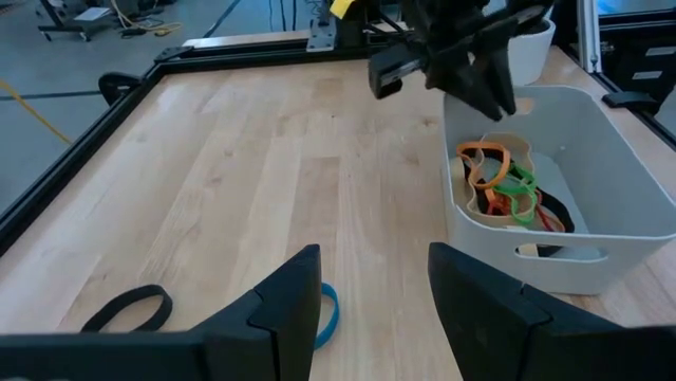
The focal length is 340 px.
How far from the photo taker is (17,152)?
2.020 metres

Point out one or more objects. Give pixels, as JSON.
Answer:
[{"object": "blue band", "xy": [329, 313]}]

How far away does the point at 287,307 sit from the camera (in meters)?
0.066

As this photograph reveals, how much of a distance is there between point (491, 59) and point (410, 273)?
0.201 m

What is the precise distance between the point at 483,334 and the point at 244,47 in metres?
0.707

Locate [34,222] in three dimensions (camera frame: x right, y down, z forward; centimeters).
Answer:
(-34.1, 3.1, 37.7)

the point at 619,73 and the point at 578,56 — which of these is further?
the point at 619,73

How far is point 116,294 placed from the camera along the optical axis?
300 mm

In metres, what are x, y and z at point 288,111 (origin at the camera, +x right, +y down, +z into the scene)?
(-0.076, -0.121, 0.502)

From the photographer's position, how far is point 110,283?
310mm

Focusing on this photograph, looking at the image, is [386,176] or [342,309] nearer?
[342,309]

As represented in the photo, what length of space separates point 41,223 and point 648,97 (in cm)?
74.5

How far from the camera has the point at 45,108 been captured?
94.65 inches

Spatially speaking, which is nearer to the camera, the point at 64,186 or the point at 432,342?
the point at 432,342

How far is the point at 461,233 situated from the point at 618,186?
0.141m

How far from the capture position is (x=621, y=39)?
0.571 meters

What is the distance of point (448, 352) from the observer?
0.791ft

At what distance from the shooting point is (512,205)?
0.284 metres
